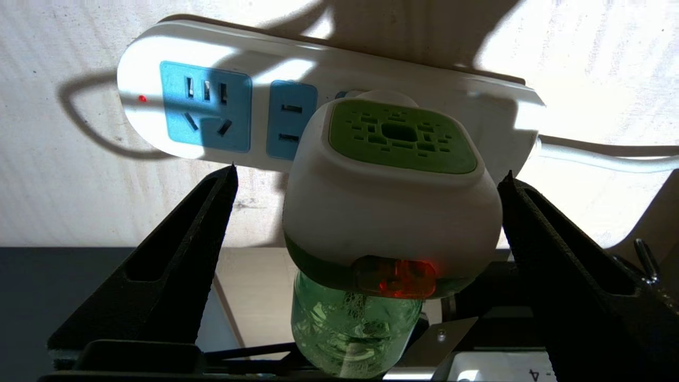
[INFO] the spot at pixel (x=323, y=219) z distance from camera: 0.073 meters
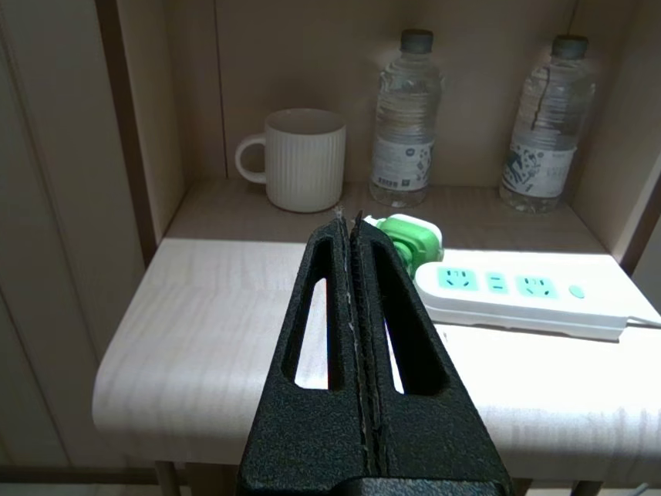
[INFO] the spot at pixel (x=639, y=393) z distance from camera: 0.370 meters
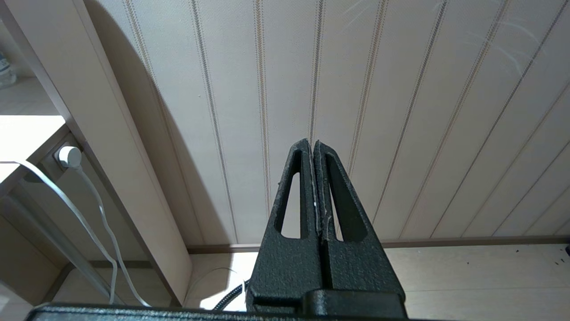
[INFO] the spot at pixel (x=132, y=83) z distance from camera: 0.669 meters
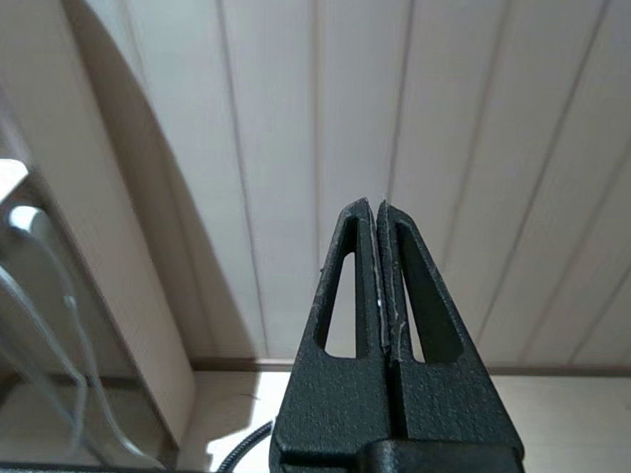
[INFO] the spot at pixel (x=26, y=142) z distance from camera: 0.503 meters
